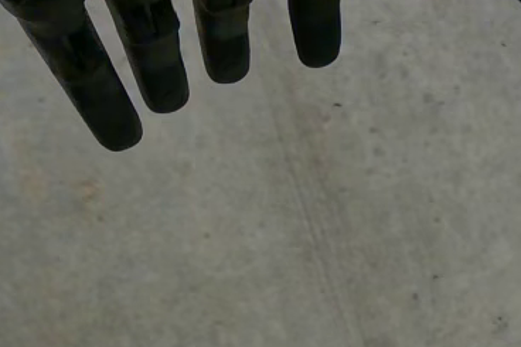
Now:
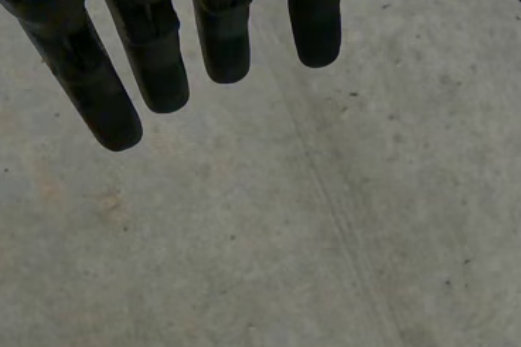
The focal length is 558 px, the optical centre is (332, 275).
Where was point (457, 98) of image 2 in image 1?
[439, 117]
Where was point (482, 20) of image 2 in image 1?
[468, 43]
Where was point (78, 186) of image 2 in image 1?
[56, 172]
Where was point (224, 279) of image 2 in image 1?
[195, 276]
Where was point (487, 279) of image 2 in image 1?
[454, 296]
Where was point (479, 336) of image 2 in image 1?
out of view
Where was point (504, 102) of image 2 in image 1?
[484, 125]
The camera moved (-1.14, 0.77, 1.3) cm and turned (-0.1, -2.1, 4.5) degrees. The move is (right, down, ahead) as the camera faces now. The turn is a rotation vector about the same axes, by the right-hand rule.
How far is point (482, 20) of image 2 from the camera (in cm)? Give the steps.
Same point in image 1: (468, 43)
Lens distortion: small
Corrected for the turn = (468, 43) rotated by (0.1, 2.1, -4.5) degrees = (471, 29)
Disparity in x = 471 - 482 = -11 px
Pixels from centre = 471 - 332 = 139 px
Depth = (focal length · move right - pixels from centre · move ahead) / disparity = (558 · (-1.14) - 139 · 1.3) / (-11) = (-636.12 - 180.7) / (-11) = -816.82 / (-11) = 74.3 cm
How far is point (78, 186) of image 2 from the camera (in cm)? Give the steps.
Same point in image 1: (56, 172)
Lens distortion: small
Corrected for the turn = (56, 172) rotated by (0.1, 2.1, -4.5) degrees = (74, 194)
Disparity in y = 194 - 186 = 8 px, too small to triangulate
Depth ≈ 63.0 cm
